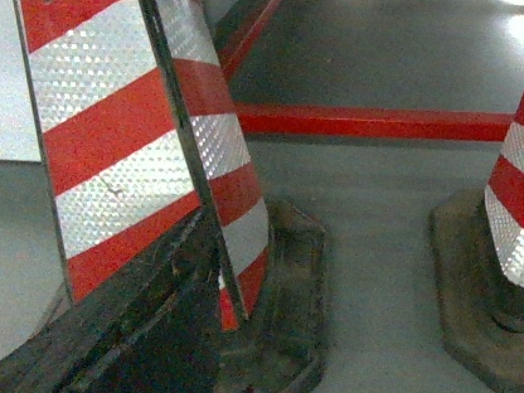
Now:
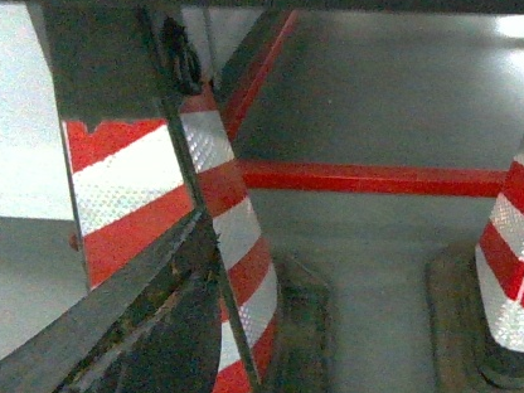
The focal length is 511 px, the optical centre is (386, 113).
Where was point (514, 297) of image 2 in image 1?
out of view
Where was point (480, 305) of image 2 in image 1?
[490, 247]
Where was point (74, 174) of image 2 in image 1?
[31, 54]
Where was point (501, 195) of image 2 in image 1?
[514, 124]
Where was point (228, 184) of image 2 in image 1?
[211, 87]
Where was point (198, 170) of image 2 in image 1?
[173, 55]
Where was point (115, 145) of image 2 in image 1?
[77, 16]
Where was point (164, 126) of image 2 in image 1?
out of view
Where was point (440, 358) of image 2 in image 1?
[447, 302]
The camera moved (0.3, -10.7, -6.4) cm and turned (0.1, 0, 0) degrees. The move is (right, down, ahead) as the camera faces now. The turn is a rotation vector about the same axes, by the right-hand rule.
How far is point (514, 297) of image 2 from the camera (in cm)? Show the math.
In image 1: out of view, so can't triangulate
Estimated depth ≈ 67.5 cm
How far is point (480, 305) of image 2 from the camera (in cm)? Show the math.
In image 1: (490, 247)
Lens distortion: small
Without the rotation = (490, 247) rotated by (-0.1, 0, 0) degrees = (490, 248)
Parallax in y = 248 − 305 = -57 px
Pixels from centre = 248 − 113 = 135 px
Depth = (focal length × move down − pixels from centre × move ahead) / parallax = (511 × (-10.7) − 135 × (-6.4)) / (-57) = (-5467.7 − (-864)) / (-57) = -4603.7 / (-57) = 80.8 cm
